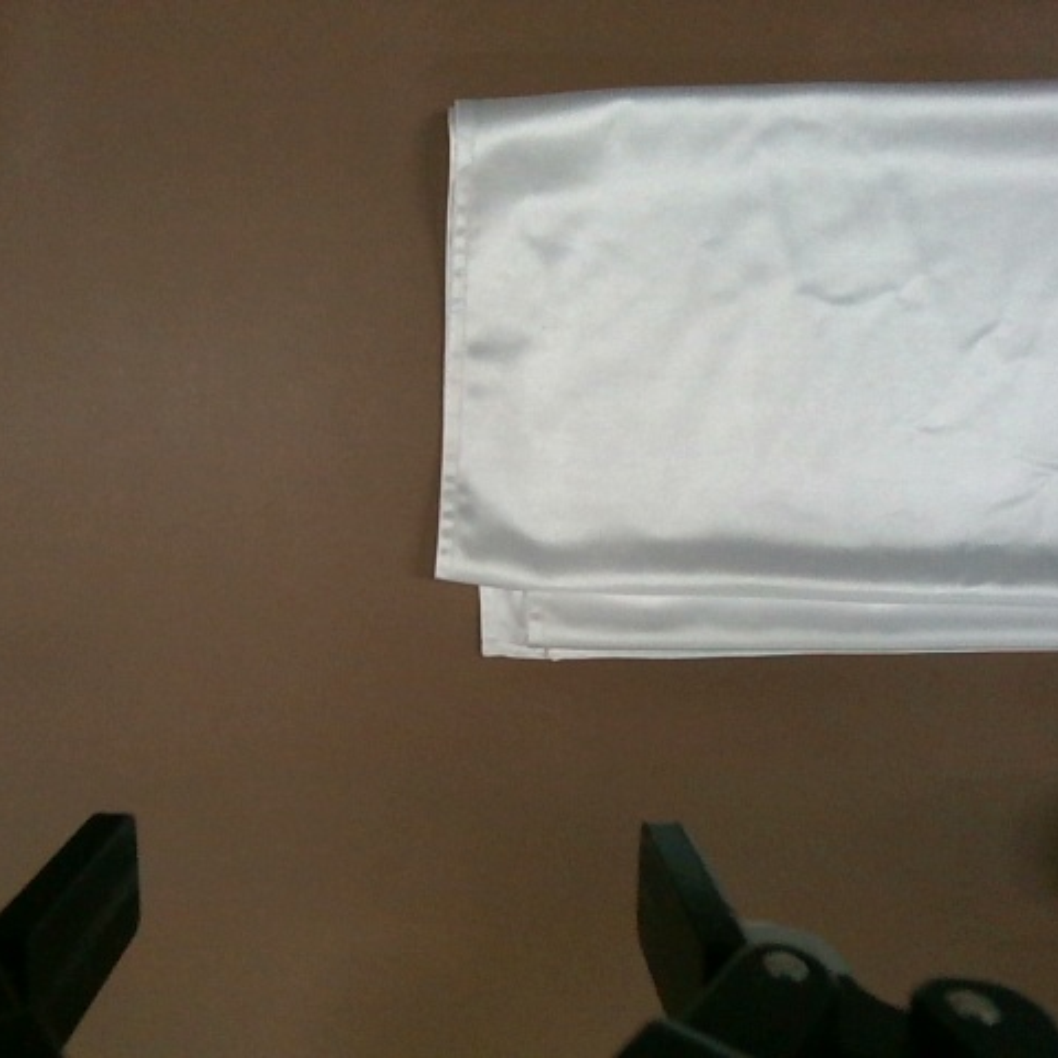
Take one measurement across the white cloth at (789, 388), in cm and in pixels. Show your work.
True span ≈ 35.8 cm
Edge pixels: (784, 86), (795, 650)
Span in the image = √((795 − 784)² + (650 − 86)²) = 564 px
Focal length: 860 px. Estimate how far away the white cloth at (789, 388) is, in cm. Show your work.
Depth = focal length × true span ÷ span in the image = 860 × 35.8 ÷ 564 = 54.6 cm
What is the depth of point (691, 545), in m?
0.558
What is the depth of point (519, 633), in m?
0.572
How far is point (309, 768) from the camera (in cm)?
59.1
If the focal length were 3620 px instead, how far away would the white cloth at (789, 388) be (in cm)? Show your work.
Depth = focal length × true span ÷ span in the image = 3620 × 35.8 ÷ 564 = 229.8 cm
